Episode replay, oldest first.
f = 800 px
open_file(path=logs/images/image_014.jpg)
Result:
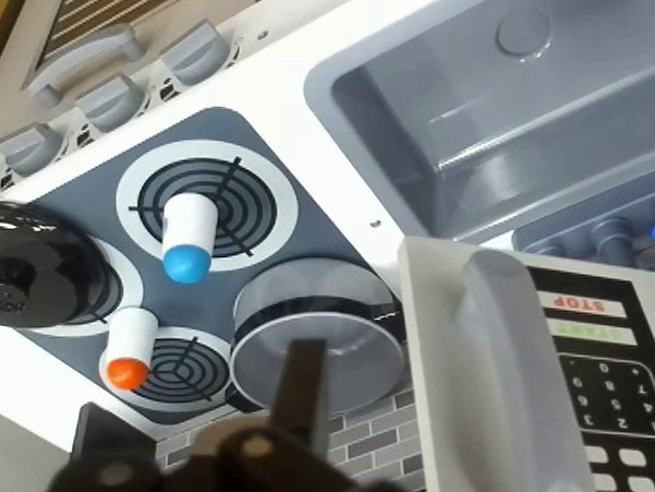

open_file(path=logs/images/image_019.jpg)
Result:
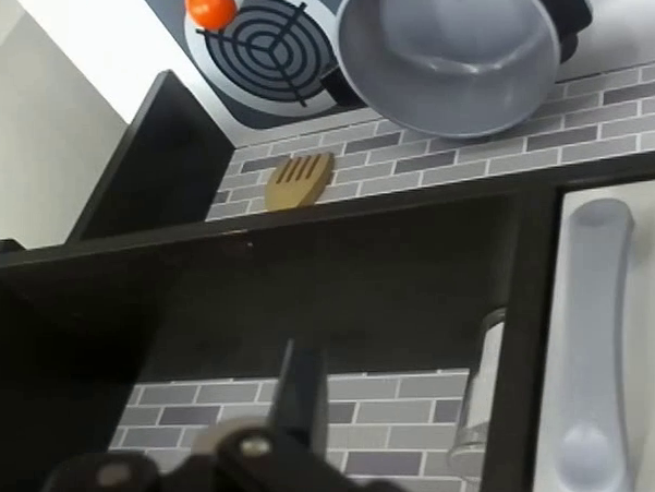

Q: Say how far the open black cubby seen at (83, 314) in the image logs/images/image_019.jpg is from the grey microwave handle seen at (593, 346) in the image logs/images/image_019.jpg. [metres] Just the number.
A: 0.328
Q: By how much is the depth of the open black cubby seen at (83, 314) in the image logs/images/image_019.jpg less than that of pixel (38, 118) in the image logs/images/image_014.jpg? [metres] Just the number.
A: 0.169
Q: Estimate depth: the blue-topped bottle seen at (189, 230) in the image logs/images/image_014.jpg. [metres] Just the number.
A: 0.516
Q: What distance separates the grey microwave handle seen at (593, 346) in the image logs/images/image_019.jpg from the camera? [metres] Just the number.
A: 0.211
